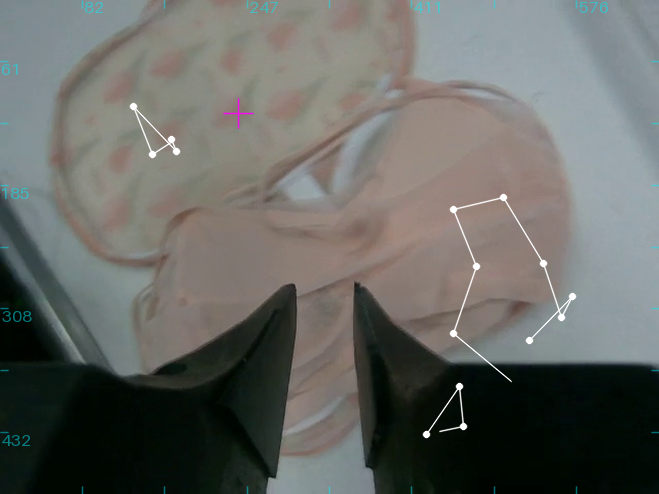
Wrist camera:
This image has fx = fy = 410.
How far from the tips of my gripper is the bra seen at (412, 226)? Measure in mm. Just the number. 156
